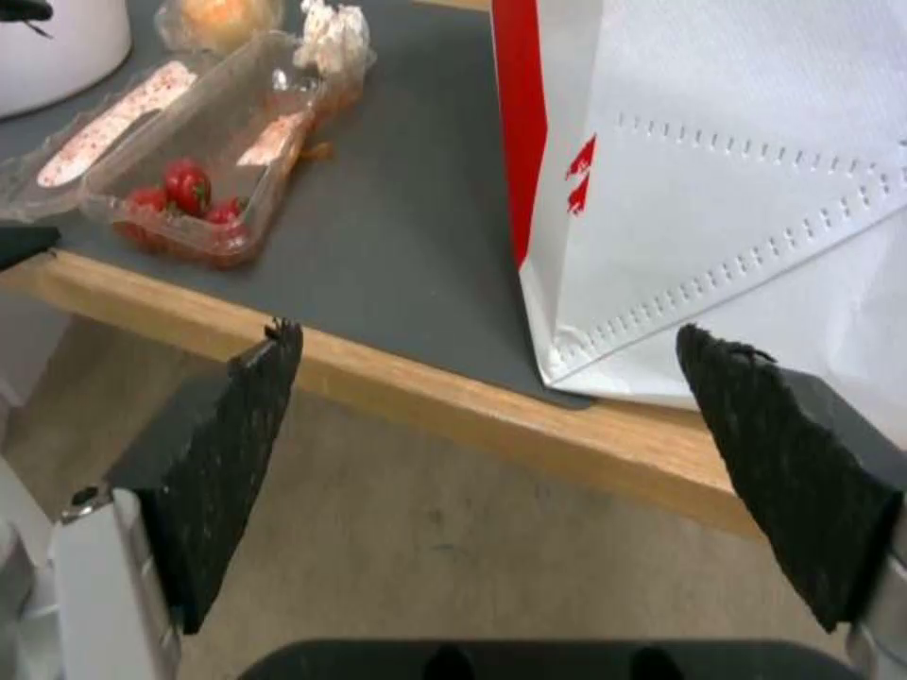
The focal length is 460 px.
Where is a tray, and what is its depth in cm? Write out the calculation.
Location: (244, 121)
Opposite edges: (135, 244), (323, 88)
Apparent size = √((323 - 135)² + (244 - 88)²) = 244 px
True size ≈ 16.3 cm
Distance from the camera = focal length × true size / apparent size = 460 × 16.3 / 244 = 30.7 cm
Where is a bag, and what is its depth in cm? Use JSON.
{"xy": [707, 149], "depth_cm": 15.3}
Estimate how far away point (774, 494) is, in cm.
8.9
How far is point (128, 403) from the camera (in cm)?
114.3
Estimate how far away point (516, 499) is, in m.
1.009
